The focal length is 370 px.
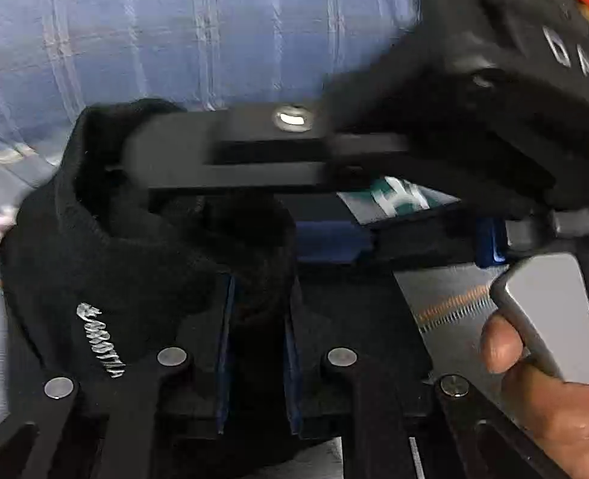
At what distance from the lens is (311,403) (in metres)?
0.073

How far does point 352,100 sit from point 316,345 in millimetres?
56

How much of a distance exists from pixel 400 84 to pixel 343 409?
6.3cm

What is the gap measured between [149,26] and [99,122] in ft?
0.860

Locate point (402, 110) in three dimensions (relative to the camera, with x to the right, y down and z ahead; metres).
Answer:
(0.020, -0.023, 0.063)

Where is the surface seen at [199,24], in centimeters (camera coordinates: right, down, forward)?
(-9.6, -22.1, 32.9)

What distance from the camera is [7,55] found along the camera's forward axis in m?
0.250

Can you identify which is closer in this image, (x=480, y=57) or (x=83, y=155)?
(x=480, y=57)

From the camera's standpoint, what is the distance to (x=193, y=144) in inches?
3.01

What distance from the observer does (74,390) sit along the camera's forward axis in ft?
0.208

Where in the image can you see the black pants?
[105, 276]

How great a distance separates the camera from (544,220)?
0.331 feet

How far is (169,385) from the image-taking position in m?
0.074

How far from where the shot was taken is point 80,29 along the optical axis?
0.905 ft

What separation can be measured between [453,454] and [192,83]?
1.318 feet

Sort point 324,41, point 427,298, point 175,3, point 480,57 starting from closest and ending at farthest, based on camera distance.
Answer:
point 480,57 < point 427,298 < point 175,3 < point 324,41

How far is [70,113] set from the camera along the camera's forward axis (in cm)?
32.5
